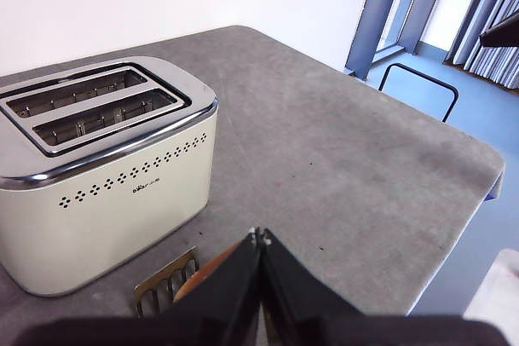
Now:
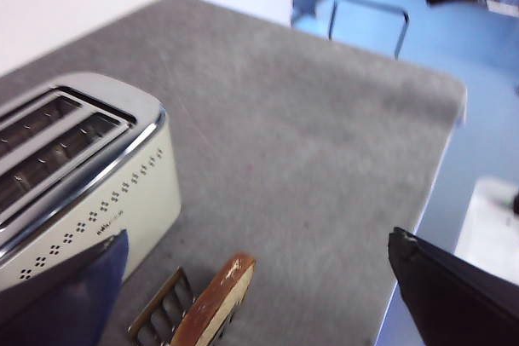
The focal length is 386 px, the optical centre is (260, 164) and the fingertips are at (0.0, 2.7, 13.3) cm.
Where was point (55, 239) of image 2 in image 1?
[98, 180]
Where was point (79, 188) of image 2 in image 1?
[129, 143]
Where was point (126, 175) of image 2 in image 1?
[171, 145]
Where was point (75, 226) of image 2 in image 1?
[117, 175]
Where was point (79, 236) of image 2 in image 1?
[118, 186]
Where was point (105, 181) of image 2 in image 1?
[153, 143]
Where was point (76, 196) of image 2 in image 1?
[125, 147]
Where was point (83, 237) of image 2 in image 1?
[121, 188]
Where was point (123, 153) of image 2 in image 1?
[172, 125]
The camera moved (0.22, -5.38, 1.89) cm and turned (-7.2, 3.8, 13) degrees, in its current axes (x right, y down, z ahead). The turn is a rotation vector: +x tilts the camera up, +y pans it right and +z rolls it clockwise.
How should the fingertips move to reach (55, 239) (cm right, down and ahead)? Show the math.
Same point in image 1: (98, 180)
Lens distortion: small
Corrected for the turn = (98, 180) rotated by (7.2, -3.8, -13) degrees = (70, 172)
Parallax in y = 172 − 239 = -67 px
Pixels from centre = 172 − 164 = 8 px
Depth = (focal length × move down − pixels from centre × move ahead) / parallax = (386 × (-5.38) − 8 × 1.89) / (-67) = (-2076.68 − 15.12) / (-67) = -2091.8 / (-67) = 31.2 cm
Right of the camera ≈ -16.3 cm
Down from the camera ≈ 6.1 cm
Offset = (right, down, depth) − fingertips = (-16.3, 6.1, 31.2) − (0.0, 2.7, 13.3) = (-16.3, 3.4, 17.9) cm
Between the fingers? no
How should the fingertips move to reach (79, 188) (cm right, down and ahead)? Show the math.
Same point in image 1: (129, 143)
Lens distortion: small
Corrected for the turn = (129, 143) rotated by (7.2, -3.8, -13) degrees = (91, 127)
Parallax in y = 127 − 188 = -61 px
Pixels from centre = 127 − 164 = -37 px
Depth = (focal length × move down − pixels from centre × move ahead) / parallax = (386 × (-5.38) − (-37) × 1.89) / (-61) = (-2076.68 − (-69.93)) / (-61) = -2006.75 / (-61) = 32.9 cm
Right of the camera ≈ -15.3 cm
Down from the camera ≈ 2.1 cm
Offset = (right, down, depth) − fingertips = (-15.3, 2.1, 32.9) − (0.0, 2.7, 13.3) = (-15.3, -0.6, 19.6) cm
Between the fingers? no
